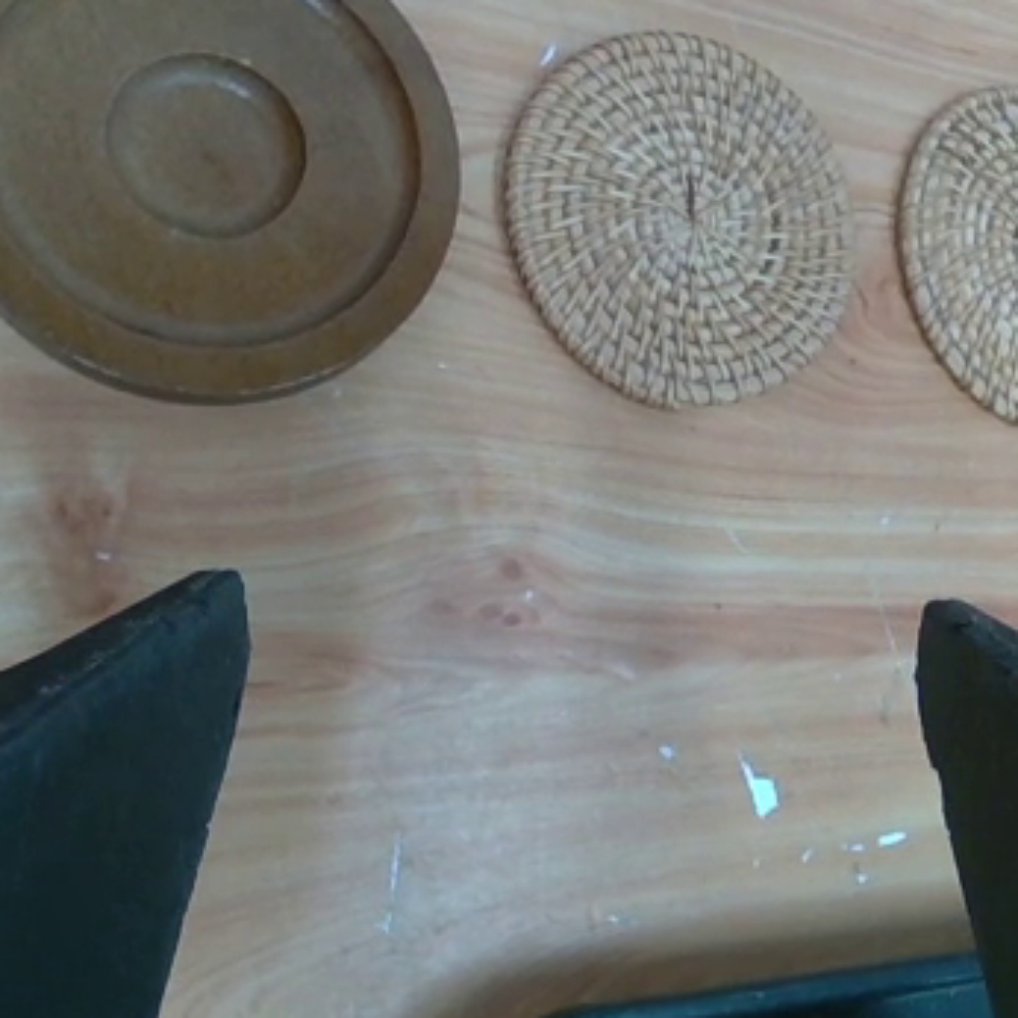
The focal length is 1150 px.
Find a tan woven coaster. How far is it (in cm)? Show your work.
Position in the image: (672, 180)
Endpoints: (620, 40), (738, 395)
Span in the image = sqrt((738 - 620)^2 + (395 - 40)^2) = 374 px
True span ≈ 9.5 cm
Distance = focal length * true span / span in the image = 1150 * 9.5 / 374 = 29.2 cm
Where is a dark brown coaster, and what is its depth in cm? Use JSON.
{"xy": [189, 154], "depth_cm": 24.3}
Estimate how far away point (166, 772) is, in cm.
12.2
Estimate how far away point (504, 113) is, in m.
0.280
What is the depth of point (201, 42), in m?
0.244
